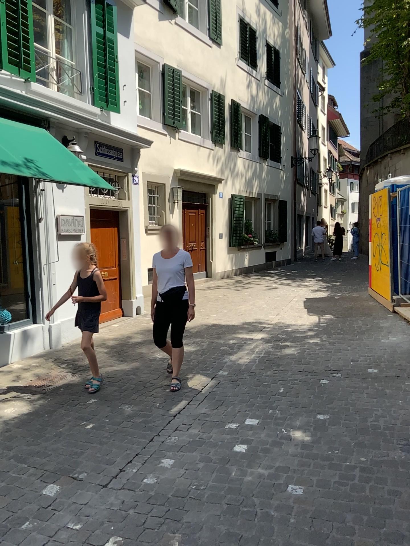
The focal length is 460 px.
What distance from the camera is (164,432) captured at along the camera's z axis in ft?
11.5

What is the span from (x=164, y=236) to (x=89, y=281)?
848 mm

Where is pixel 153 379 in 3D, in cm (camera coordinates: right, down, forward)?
(-54, 112, 472)

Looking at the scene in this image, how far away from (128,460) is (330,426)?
5.02 ft

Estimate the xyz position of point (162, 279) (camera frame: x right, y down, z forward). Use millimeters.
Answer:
(-435, 80, 4543)

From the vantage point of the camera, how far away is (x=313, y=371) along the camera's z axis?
4.77 meters

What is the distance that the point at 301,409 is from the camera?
12.6 ft

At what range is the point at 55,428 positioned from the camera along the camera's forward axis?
11.8 ft

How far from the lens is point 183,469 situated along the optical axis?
2984mm

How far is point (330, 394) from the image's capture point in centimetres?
411

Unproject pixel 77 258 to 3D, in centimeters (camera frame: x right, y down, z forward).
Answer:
(-128, -13, 450)

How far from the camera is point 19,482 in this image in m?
2.88

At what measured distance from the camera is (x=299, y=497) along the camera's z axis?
262 centimetres

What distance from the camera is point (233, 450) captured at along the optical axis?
3207 mm

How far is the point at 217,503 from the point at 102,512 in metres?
0.66
